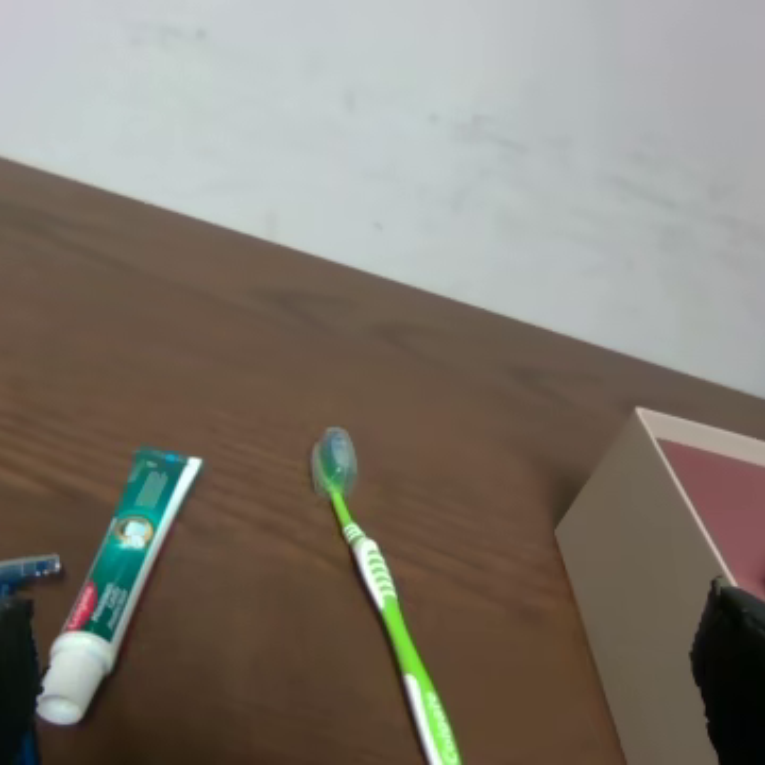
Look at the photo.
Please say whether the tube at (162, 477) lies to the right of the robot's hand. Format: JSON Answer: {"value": false}
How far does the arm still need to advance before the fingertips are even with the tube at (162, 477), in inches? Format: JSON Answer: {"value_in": 7.9}
